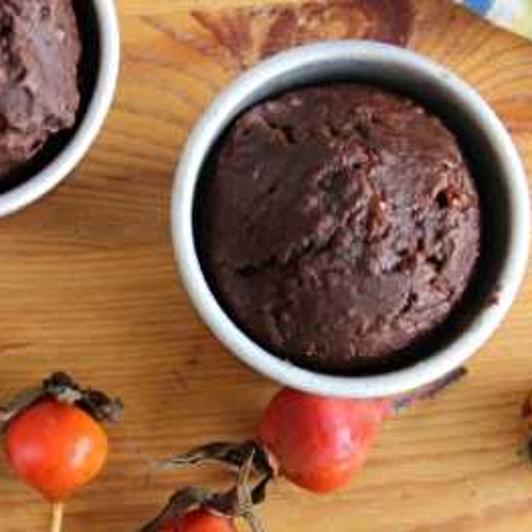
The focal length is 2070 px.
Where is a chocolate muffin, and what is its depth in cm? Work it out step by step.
Pixel: (338, 225)
Opposite edges: (320, 87), (359, 371)
Span in pixels = sqrt((359 - 320)^2 + (371 - 87)^2) = 287 px
True span: about 5.9 cm
Distance = focal length * true span / span in pixels = 2070 * 5.9 / 287 = 42.6 cm
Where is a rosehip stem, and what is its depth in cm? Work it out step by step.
Pixel: (427, 391)
Opposite edges: (393, 407), (468, 371)
Span in pixels = sqrt((468 - 393)^2 + (407 - 371)^2) = 83 px
True span: about 1.9 cm
Distance = focal length * true span / span in pixels = 2070 * 1.9 / 83 = 47.4 cm
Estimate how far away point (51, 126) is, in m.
0.432
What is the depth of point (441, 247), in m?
0.426
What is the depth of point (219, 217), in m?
0.435
